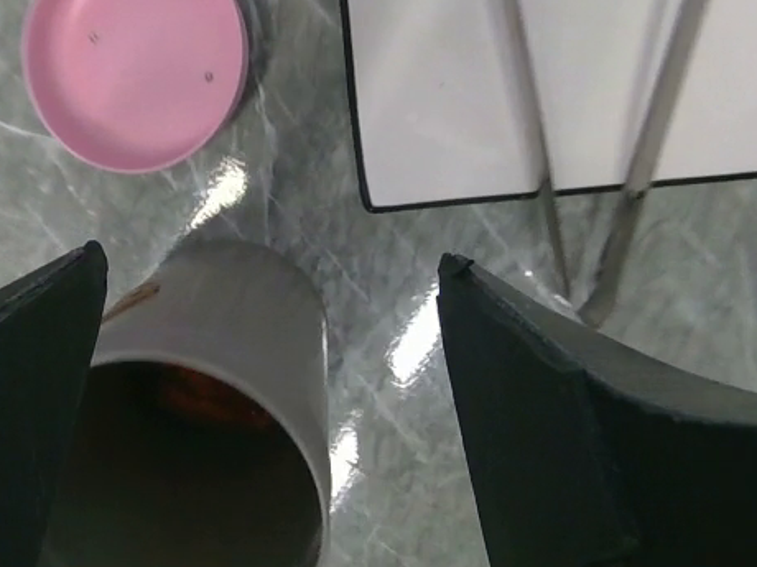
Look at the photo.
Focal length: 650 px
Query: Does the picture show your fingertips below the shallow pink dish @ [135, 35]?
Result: Yes.
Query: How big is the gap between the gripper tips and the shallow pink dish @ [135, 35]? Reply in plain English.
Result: Close to 20.8 centimetres.
